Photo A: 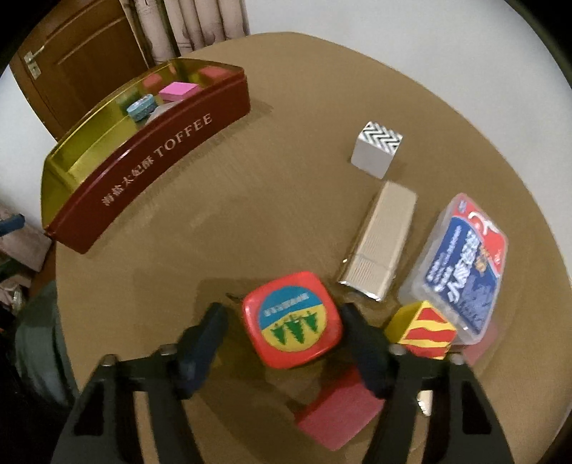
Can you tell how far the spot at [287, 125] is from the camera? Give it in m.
About 0.20m.
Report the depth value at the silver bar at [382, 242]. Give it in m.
About 0.13m.
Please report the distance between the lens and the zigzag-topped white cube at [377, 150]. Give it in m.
About 0.14m.
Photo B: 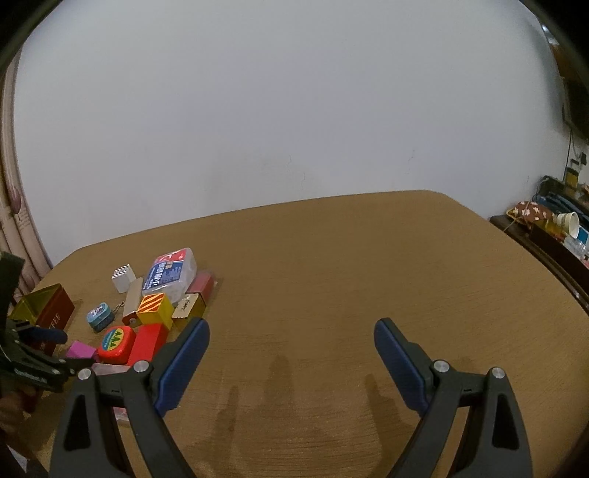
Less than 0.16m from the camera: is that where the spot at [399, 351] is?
Yes.
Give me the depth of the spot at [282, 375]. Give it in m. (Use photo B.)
About 0.18m.
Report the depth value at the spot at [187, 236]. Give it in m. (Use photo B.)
About 0.44m.
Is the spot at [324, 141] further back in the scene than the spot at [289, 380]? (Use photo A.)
Yes.
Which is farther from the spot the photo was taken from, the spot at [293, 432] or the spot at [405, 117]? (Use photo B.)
The spot at [405, 117].
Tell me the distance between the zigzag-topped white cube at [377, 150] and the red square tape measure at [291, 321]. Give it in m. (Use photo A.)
About 0.13m.
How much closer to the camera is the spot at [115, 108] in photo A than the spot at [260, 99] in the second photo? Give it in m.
0.23m.
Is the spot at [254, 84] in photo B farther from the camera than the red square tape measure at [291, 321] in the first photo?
Yes.
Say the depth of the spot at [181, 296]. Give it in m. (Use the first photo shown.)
About 0.14m.
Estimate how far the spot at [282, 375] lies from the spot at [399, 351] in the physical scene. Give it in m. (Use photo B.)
About 0.13m.
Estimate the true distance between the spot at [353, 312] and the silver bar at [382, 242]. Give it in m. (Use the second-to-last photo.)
About 0.05m.
